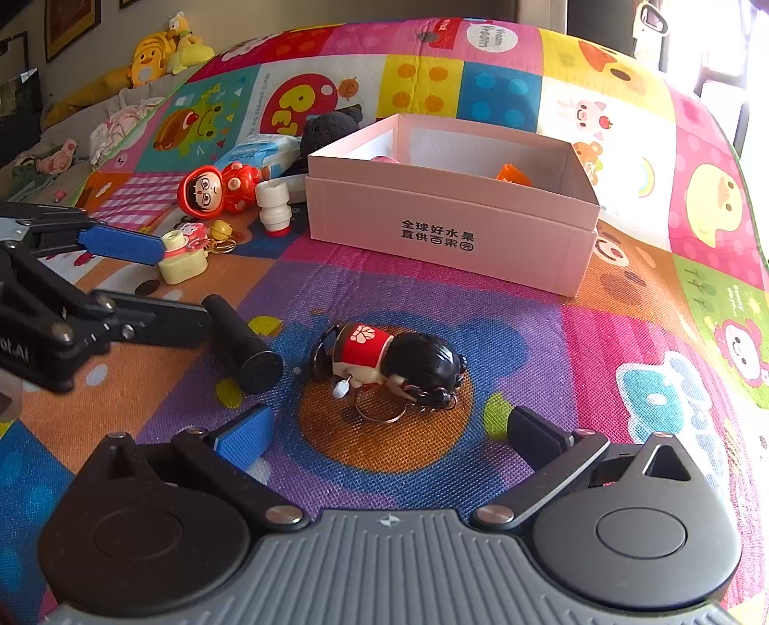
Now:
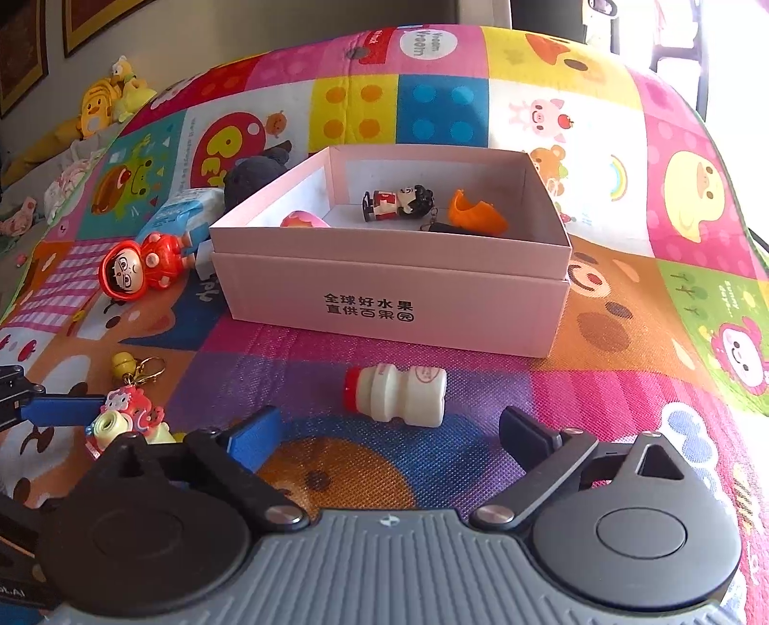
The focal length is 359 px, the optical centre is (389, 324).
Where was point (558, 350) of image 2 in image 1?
[583, 294]
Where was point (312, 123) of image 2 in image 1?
[382, 92]
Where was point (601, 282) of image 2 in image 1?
[622, 256]
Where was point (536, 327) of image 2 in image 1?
[568, 267]
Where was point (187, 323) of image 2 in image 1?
[264, 239]
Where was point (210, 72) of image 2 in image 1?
[284, 35]
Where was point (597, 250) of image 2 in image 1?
[622, 235]
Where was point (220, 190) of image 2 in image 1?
[294, 137]
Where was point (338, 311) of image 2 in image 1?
[411, 236]
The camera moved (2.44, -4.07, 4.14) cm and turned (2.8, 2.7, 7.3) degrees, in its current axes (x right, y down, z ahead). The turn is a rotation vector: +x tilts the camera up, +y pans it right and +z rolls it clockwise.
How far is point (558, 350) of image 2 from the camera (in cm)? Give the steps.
Match in image 1: (583, 294)
Lens distortion: too large to triangulate
Estimated depth ≈ 18.9 cm
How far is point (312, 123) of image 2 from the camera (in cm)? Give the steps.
Match in image 1: (382, 92)
Lens distortion: too large to triangulate
Estimated depth ≈ 35.5 cm
